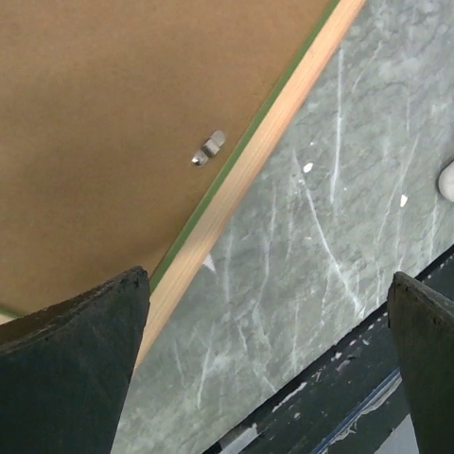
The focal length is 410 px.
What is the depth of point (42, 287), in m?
0.169
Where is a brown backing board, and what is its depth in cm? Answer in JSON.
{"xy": [60, 99], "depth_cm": 16.3}
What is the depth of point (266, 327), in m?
0.264
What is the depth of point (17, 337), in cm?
8.3
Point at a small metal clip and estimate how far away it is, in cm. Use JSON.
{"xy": [210, 148], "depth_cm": 20.7}
